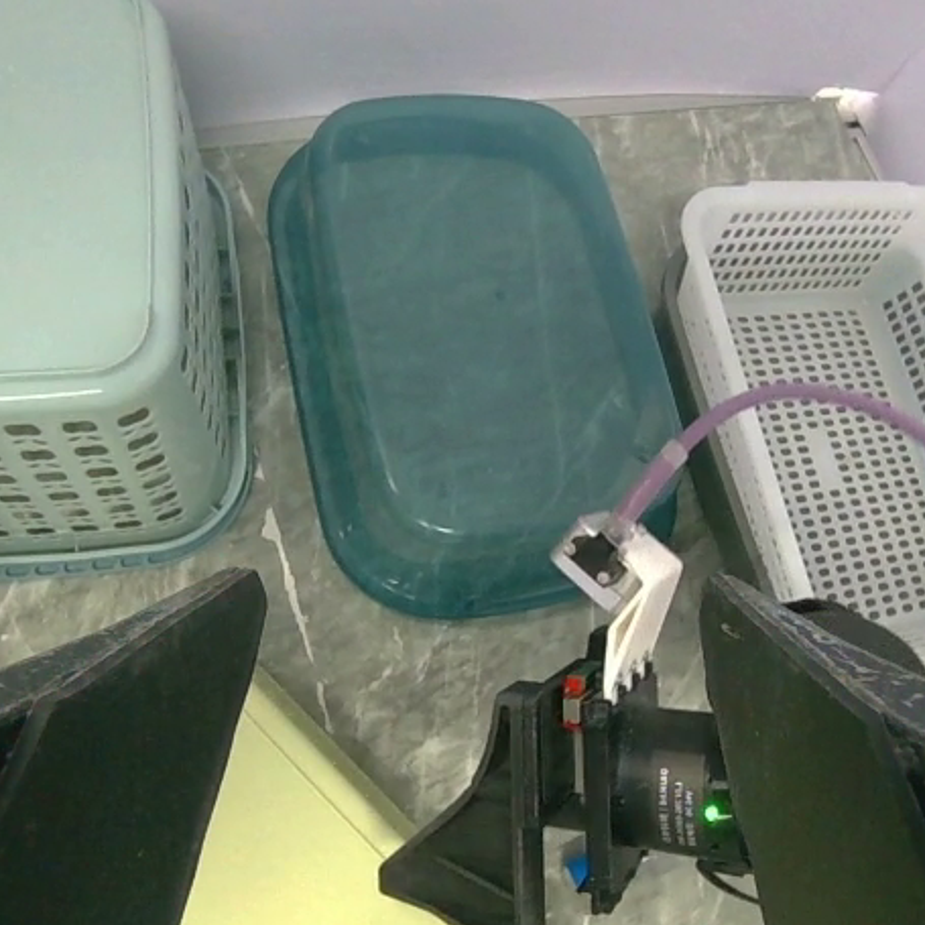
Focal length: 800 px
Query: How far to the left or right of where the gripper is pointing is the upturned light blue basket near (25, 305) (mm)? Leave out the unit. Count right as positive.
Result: -203
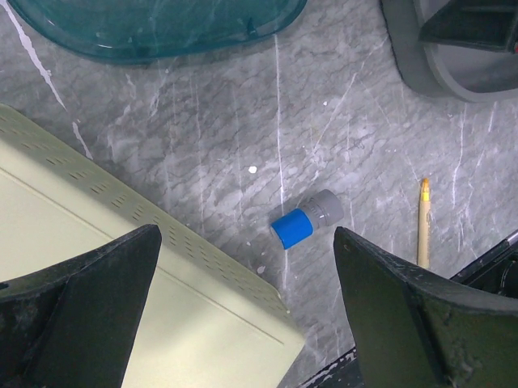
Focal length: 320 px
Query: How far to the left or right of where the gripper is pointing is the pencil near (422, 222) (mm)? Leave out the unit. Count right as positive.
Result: 181
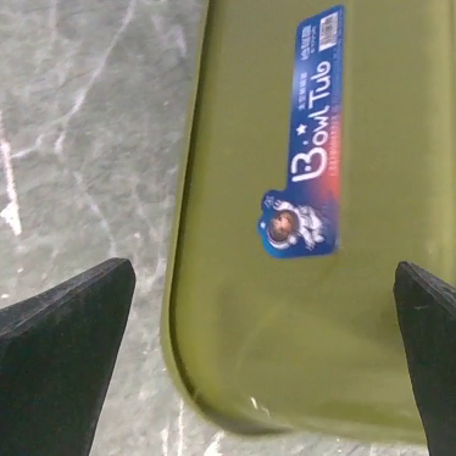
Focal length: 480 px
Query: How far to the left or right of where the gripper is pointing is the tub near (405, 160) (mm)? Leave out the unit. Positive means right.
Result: 45
